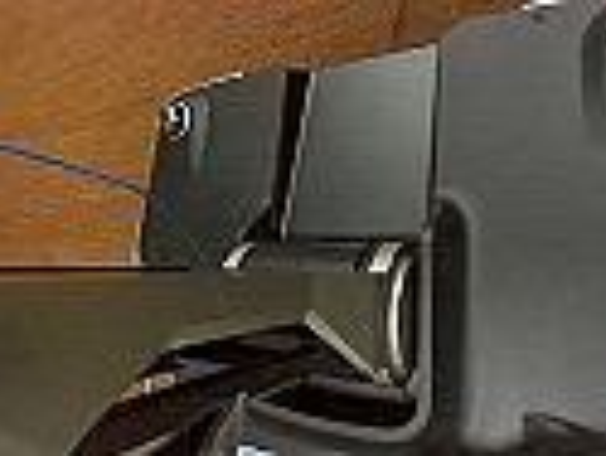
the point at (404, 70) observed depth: 511 millimeters
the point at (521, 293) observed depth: 365 millimeters
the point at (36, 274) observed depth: 155 millimeters
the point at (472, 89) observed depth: 420 millimeters
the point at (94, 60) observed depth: 1118 millimeters
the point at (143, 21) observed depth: 1049 millimeters
